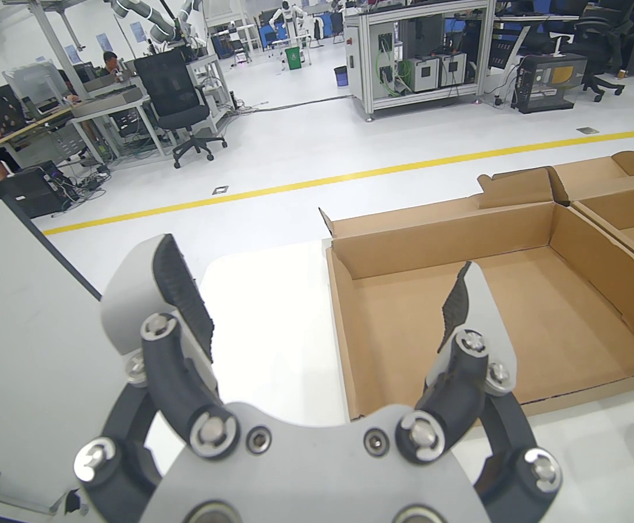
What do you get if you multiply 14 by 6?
Multiplying 14 by 6 gives 84.
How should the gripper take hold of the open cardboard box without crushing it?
Gently pinch one side wall
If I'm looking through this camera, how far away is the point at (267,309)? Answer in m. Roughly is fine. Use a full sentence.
From the lens, the point at (267,309) is about 0.4 metres away.
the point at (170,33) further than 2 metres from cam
Yes.
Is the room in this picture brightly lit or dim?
Brightly lit
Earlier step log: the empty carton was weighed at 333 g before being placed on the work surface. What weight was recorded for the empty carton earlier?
The empty carton was recorded at 333 g.
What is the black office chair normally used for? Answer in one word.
Sitting
